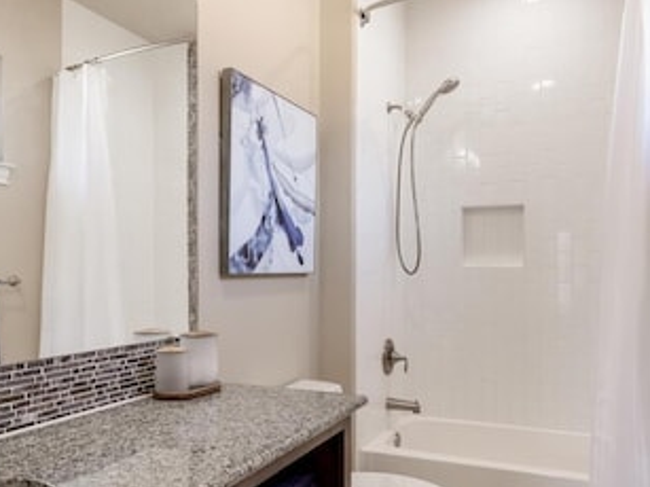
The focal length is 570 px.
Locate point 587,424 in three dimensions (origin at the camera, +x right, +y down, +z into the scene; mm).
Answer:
(1269, 886, 2762)

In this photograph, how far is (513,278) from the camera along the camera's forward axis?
2963mm

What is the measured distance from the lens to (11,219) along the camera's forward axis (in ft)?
3.90

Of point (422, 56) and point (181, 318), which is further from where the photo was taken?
point (422, 56)

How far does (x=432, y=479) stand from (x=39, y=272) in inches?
72.8

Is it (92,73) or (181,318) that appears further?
(181,318)

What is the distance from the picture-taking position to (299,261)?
2.27m

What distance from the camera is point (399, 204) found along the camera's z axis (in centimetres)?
306

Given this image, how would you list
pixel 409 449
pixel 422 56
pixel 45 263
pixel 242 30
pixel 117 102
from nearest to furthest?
pixel 45 263 < pixel 117 102 < pixel 242 30 < pixel 409 449 < pixel 422 56

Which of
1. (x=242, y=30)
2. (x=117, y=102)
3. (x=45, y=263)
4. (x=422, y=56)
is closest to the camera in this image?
(x=45, y=263)

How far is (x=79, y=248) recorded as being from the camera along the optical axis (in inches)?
53.2

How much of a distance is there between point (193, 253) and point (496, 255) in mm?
1843

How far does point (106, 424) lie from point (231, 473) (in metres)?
0.43

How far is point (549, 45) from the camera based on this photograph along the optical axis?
295cm

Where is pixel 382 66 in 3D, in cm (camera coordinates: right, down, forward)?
(28, -86, 288)

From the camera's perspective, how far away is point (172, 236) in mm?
1675

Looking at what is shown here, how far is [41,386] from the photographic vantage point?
1.25 m

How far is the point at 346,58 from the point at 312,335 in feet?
3.93

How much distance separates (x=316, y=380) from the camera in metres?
2.41

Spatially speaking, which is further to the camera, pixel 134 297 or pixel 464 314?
pixel 464 314

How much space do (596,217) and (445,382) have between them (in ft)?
3.68

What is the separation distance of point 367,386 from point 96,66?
1.73 m

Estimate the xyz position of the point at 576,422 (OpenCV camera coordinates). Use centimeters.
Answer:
(122, 88, 278)
